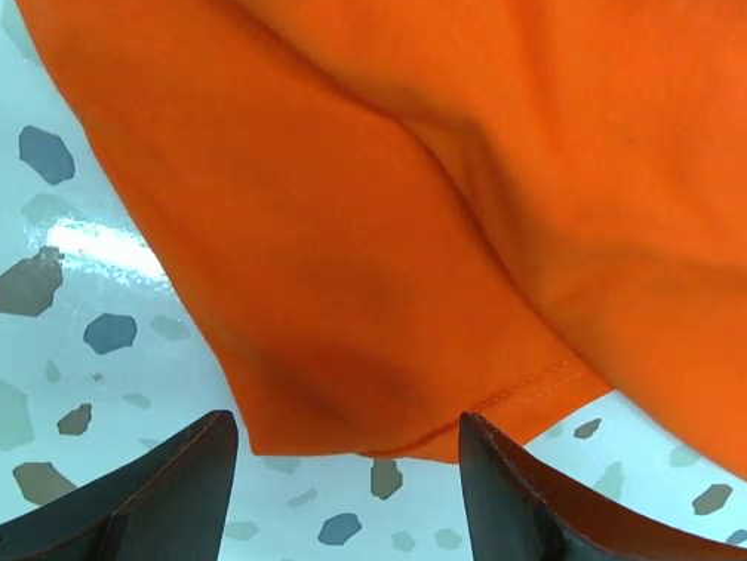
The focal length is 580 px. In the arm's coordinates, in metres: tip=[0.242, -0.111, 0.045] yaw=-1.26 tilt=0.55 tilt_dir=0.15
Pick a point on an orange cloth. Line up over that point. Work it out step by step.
Orange cloth: pixel (421, 192)
Spot straight below the gripper: (339, 378)
Gap right in the image ≈ 0.023 m
Gap up in the image ≈ 0.057 m
Image right, in the arm's axes = (cos(yaw), sin(yaw)) = (cos(-1.26), sin(-1.26)) = (0.306, -0.952)
Image up, in the arm's axes = (-sin(yaw), cos(yaw)) = (0.952, 0.306)
Move = gap right * image right + gap up * image up = 0.023 * (0.306, -0.952) + 0.057 * (0.952, 0.306) = (0.061, -0.004) m
Goal = tip + move = (0.242, -0.111) + (0.061, -0.004) = (0.303, -0.115) m
Length of the move = sqrt(0.061^2 + (-0.004)^2) = 0.061 m
Already lined up (within 0.02 m)? 0.061 >= 0.02, so no
